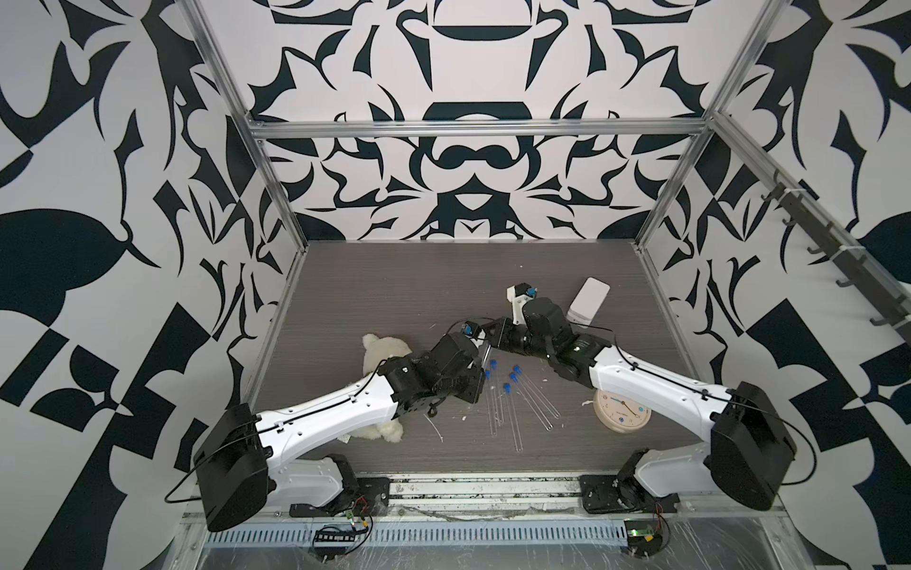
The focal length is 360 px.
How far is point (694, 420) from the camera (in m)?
0.46
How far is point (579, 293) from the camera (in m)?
1.03
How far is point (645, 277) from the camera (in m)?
1.15
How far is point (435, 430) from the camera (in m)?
0.84
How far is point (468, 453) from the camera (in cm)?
81.3
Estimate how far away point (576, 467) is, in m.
0.80
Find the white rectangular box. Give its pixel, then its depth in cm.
(591, 294), 103.6 cm
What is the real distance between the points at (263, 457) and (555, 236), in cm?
108.5
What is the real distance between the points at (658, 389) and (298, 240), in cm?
113.6
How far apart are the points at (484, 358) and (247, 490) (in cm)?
48.9
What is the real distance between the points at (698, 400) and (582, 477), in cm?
41.2
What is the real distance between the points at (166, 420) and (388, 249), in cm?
74.6
